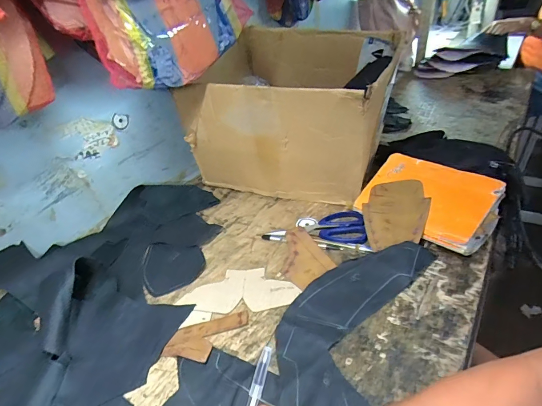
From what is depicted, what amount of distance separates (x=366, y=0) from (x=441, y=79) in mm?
392

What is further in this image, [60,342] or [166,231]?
[166,231]

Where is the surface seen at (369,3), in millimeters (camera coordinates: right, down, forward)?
(352, -715, 1240)

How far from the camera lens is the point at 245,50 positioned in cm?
82.4

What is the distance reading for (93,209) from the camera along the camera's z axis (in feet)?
2.139

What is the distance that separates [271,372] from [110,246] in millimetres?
381

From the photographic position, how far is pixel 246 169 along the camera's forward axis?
701 mm

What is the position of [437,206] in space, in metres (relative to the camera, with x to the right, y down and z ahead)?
(0.270, 0.005, 0.560)

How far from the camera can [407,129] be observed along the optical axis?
2.975 ft

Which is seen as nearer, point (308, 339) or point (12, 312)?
point (308, 339)

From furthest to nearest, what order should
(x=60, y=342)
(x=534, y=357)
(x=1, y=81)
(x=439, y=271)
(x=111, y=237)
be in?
(x=111, y=237), (x=439, y=271), (x=60, y=342), (x=1, y=81), (x=534, y=357)

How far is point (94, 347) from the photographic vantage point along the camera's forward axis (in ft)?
1.492

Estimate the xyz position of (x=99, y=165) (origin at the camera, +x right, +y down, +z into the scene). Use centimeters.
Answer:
(-31.9, -6.9, 64.3)

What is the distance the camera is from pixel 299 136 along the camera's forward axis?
1.930 feet

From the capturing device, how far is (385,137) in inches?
34.73

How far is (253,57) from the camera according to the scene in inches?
33.37

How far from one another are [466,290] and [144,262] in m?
0.497

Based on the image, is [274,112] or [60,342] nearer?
[60,342]

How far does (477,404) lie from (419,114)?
0.825 metres

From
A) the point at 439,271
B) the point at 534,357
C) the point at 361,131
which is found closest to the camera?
the point at 534,357

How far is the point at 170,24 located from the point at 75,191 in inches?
13.12

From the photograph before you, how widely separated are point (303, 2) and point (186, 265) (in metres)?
0.734

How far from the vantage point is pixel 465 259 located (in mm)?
518
